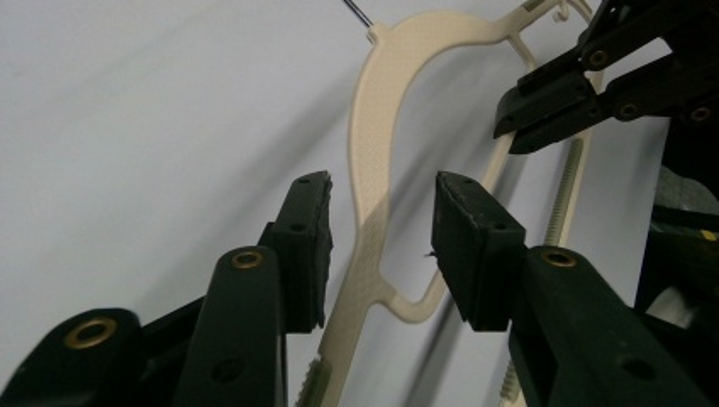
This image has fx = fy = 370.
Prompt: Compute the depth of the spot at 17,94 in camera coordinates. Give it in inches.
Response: 7.0 inches.

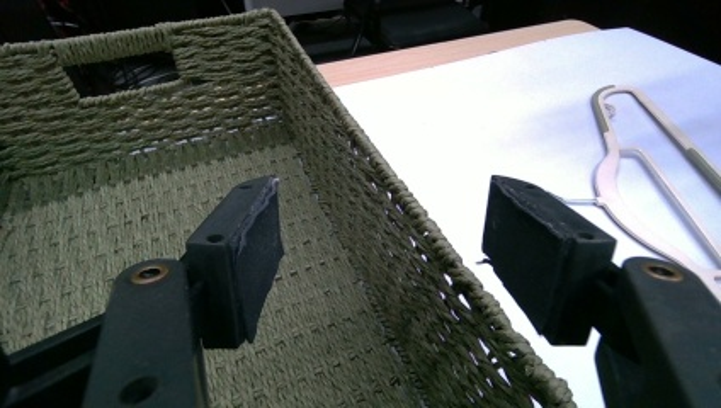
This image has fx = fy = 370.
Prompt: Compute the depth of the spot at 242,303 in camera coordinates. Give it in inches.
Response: 3.0 inches.

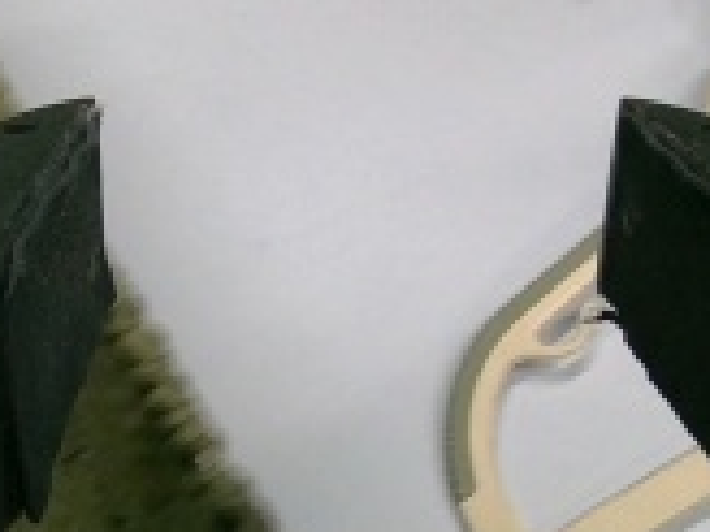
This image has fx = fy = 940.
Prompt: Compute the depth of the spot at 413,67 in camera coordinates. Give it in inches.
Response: 14.3 inches.

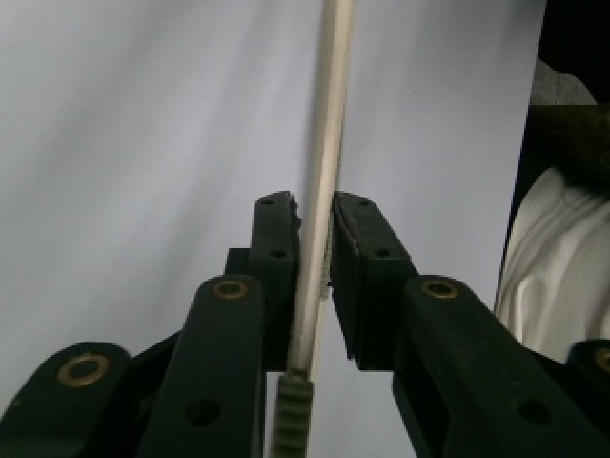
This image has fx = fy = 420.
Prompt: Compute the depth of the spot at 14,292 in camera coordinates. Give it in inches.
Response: 4.6 inches.

